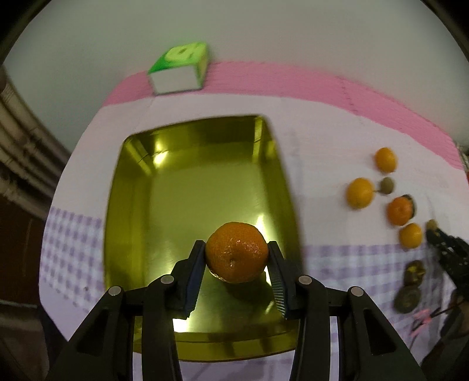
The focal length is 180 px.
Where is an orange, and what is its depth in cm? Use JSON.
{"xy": [236, 251], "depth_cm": 9.9}
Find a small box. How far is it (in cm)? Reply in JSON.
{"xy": [181, 69], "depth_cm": 24.3}
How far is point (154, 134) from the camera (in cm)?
19.2
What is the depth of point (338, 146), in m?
0.23
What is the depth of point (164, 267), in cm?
17.2
